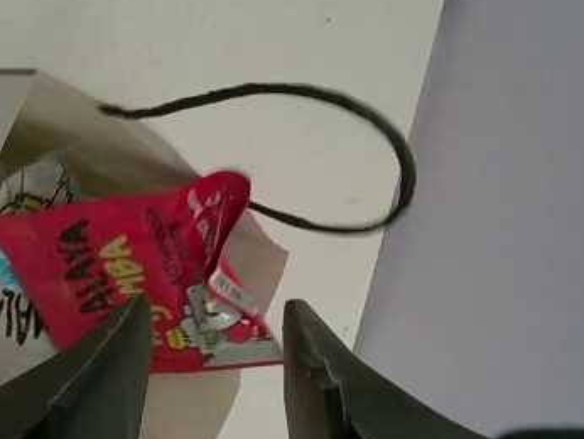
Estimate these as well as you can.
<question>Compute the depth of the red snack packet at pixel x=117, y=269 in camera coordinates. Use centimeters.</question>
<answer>Close to 23.1 cm.</answer>
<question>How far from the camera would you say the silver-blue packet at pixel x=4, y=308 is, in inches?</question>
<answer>The silver-blue packet at pixel x=4, y=308 sits about 9.7 in away.</answer>
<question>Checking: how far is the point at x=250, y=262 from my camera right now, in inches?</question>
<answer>It's roughly 10.3 in from the lens.</answer>
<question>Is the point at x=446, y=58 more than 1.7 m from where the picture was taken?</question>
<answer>no</answer>
